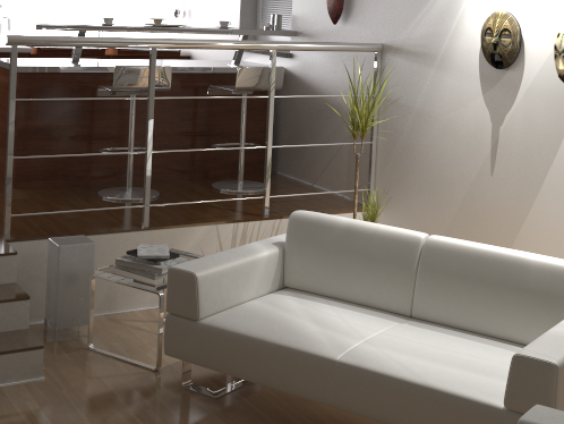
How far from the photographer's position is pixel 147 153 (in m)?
5.57

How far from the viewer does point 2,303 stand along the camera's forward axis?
4.83 meters

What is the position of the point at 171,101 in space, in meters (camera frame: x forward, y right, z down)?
(6.93, -0.77, -0.77)

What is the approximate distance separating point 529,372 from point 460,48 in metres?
2.48

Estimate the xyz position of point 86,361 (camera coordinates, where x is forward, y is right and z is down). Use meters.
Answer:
(4.96, -0.92, 0.68)

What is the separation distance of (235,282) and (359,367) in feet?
2.78

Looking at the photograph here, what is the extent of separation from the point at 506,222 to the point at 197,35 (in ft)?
13.5

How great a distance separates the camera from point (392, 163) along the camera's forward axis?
6.18 metres

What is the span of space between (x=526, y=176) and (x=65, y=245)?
236cm

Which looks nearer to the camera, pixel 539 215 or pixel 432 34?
pixel 539 215

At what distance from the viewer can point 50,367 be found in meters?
4.86

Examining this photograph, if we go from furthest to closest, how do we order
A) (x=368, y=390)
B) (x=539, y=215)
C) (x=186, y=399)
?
(x=539, y=215)
(x=186, y=399)
(x=368, y=390)

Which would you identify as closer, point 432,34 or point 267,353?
point 267,353

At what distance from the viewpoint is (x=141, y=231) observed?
563 cm

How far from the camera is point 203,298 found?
4.39m

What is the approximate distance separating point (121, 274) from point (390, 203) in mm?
1972

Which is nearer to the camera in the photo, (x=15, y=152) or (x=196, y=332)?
(x=196, y=332)

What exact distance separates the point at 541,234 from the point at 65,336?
2.47 metres

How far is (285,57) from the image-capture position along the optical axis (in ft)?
23.5

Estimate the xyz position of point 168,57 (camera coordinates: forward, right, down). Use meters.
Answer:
(8.66, -1.00, -1.35)

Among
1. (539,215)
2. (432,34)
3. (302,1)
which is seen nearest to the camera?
(539,215)

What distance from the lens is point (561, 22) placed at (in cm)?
481

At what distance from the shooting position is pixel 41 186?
6621mm
